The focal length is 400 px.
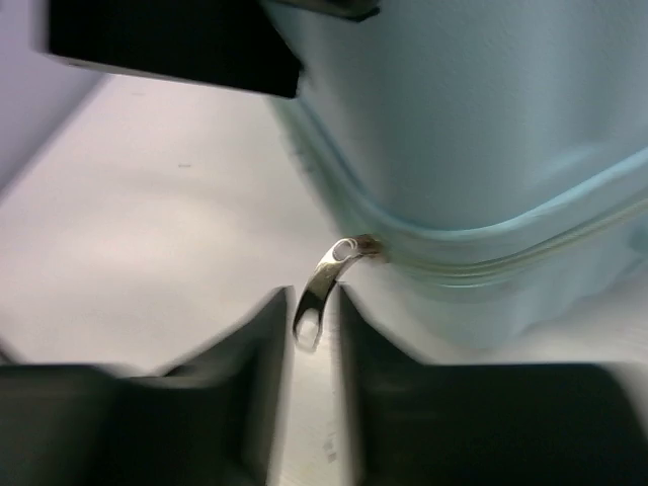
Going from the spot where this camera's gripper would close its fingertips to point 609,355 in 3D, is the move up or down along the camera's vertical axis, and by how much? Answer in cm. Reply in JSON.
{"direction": "down", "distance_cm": 3.8}

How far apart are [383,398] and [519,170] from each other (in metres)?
0.10

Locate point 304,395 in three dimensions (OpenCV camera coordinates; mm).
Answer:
(-18, 94, 253)

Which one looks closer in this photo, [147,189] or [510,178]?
[510,178]

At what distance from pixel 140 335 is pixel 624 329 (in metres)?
0.34

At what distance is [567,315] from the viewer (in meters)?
0.22

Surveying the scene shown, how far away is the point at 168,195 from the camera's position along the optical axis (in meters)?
0.41

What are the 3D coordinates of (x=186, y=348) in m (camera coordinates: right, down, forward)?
(-0.112, 0.078, 0.303)

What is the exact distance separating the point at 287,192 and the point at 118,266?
0.18 m

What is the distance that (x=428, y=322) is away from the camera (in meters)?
0.23

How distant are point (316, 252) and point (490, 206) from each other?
19.8cm

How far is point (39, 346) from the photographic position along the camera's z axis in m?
0.36

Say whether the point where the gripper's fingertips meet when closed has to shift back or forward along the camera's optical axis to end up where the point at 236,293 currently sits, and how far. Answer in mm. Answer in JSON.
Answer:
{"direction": "forward", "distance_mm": 167}

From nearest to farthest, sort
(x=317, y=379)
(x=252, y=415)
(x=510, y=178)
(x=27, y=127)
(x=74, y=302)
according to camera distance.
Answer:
(x=252, y=415) < (x=510, y=178) < (x=317, y=379) < (x=74, y=302) < (x=27, y=127)

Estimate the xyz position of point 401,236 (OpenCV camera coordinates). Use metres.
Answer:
(0.023, -0.003, 0.133)

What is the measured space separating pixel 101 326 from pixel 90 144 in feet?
1.02

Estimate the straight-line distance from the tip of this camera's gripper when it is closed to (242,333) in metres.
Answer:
0.05

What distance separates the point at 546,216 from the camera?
12.4cm

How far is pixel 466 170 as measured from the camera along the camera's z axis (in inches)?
4.39

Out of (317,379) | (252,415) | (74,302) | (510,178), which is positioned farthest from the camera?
(74,302)

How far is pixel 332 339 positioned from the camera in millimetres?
267

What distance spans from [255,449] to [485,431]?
5.0 centimetres

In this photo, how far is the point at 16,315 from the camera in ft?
1.29

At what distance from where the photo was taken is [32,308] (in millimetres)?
393

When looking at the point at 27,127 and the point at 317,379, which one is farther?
the point at 27,127

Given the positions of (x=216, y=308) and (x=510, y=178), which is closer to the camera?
(x=510, y=178)

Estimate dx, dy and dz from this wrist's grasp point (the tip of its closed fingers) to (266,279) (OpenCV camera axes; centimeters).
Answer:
(-4.6, 0.7, 16.4)
